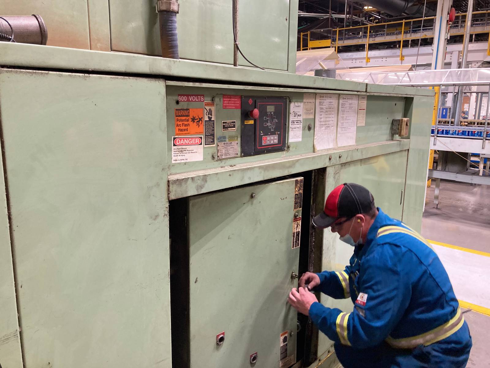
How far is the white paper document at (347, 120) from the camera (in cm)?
184.2
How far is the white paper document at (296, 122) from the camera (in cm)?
151.0
